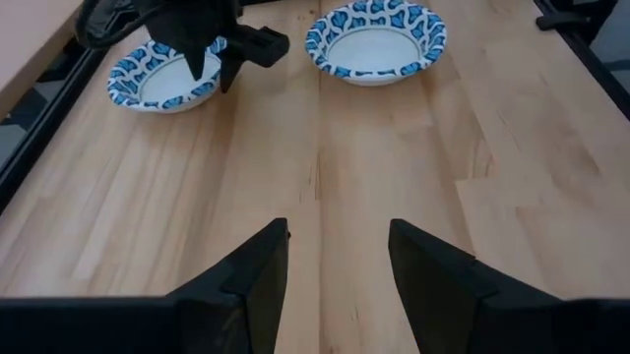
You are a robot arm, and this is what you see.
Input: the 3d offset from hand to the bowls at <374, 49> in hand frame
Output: You'd move 7.2 centimetres right, 7.6 centimetres up and 40.4 centimetres forward.
